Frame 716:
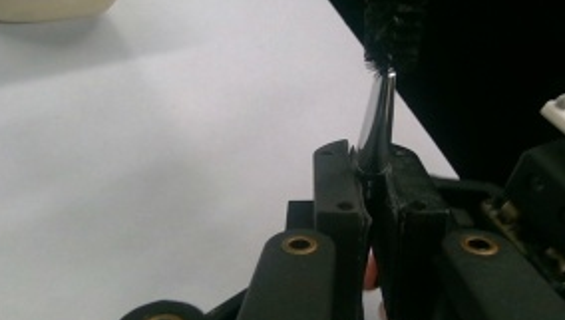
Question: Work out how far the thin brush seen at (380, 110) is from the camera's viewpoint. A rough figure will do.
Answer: 9 centimeters

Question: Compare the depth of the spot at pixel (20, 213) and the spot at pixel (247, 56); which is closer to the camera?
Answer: The spot at pixel (20, 213)

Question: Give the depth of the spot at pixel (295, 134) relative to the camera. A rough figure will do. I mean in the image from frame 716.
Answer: 34 centimeters

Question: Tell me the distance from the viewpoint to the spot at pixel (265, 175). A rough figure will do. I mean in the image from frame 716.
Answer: 29 centimeters

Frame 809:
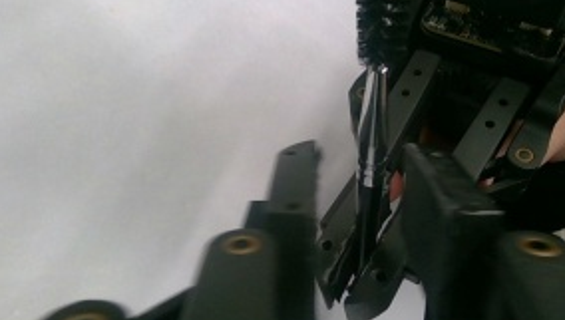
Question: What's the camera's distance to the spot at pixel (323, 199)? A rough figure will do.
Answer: 24 centimeters

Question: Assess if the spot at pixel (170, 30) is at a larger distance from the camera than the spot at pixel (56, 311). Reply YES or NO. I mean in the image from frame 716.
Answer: YES

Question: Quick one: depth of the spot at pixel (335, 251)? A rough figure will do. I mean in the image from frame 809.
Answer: 12 centimeters

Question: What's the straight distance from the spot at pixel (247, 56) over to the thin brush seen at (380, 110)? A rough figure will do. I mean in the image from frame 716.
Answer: 26 centimeters

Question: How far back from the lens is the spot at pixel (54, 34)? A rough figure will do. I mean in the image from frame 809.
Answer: 20 centimeters

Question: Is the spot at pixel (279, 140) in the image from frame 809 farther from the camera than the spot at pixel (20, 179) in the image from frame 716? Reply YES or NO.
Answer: YES

